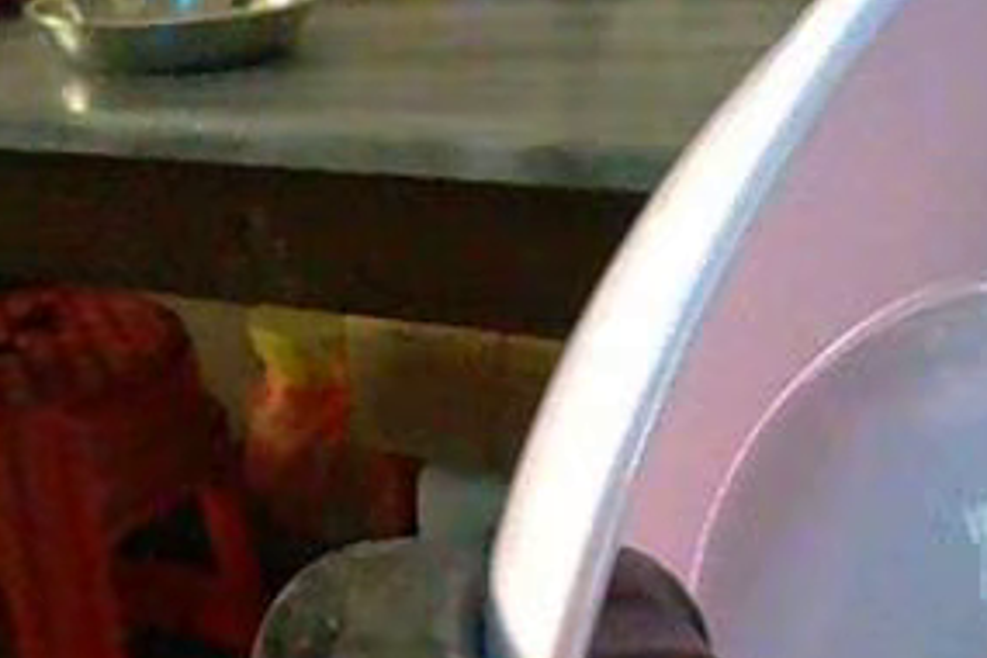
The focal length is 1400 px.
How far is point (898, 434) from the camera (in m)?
0.131
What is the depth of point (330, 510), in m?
1.317
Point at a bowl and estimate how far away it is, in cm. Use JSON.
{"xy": [105, 32], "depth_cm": 68.6}
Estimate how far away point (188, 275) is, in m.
0.688
